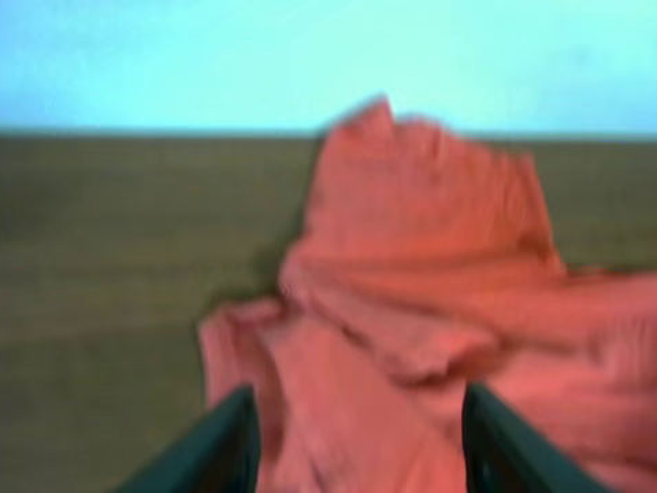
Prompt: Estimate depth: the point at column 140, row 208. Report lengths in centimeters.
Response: Looks like 31.4 cm.

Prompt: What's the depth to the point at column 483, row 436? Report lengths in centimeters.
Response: Close to 7.5 cm.

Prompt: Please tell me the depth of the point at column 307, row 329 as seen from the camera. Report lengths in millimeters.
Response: 285 mm, roughly.

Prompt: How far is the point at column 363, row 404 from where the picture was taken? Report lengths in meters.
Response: Its depth is about 0.278 m.

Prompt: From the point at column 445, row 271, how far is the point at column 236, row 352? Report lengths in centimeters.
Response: My estimate is 15.5 cm.

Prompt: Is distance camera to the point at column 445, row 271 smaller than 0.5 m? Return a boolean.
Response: True

